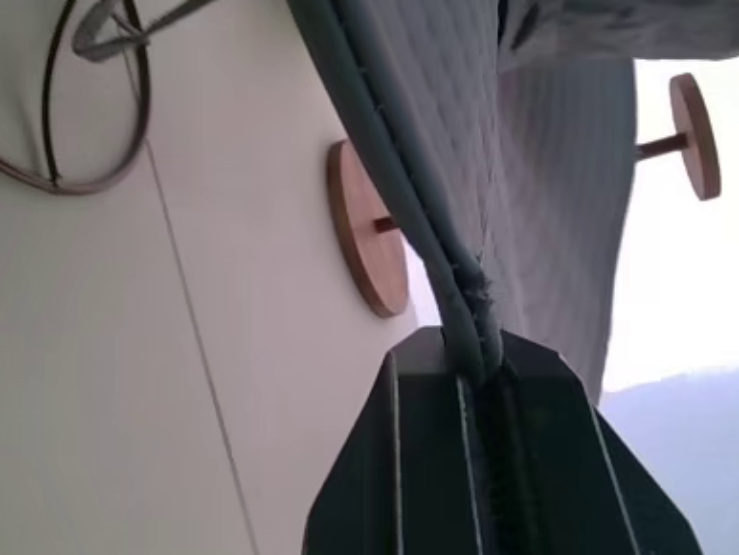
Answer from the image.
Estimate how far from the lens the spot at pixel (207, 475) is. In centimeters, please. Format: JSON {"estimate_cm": 31.7}
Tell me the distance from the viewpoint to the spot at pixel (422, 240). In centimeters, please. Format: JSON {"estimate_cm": 7.3}
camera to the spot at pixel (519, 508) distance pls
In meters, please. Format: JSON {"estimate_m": 0.065}
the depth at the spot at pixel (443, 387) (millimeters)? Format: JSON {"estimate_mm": 75}
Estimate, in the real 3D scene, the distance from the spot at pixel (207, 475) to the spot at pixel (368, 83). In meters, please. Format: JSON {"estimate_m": 0.282}
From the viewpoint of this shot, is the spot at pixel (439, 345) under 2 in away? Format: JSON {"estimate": false}
